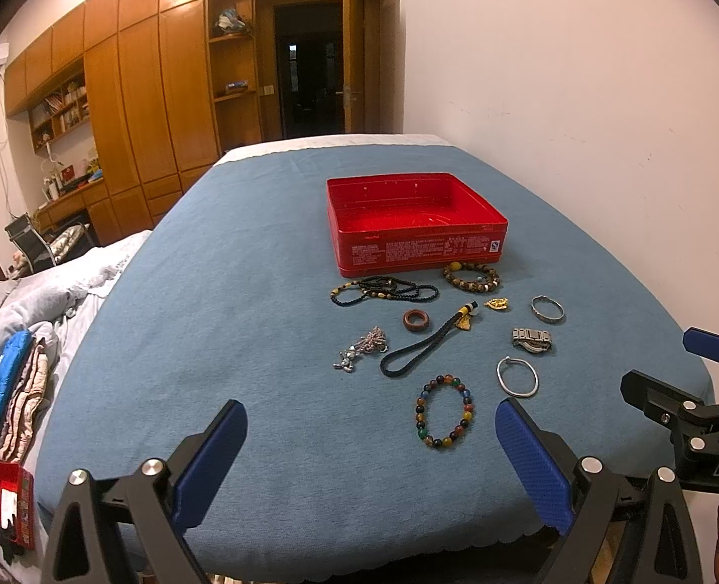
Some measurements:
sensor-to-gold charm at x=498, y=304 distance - 35.2 cm
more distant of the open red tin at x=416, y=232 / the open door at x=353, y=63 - the open door
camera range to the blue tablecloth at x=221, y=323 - 34.4 cm
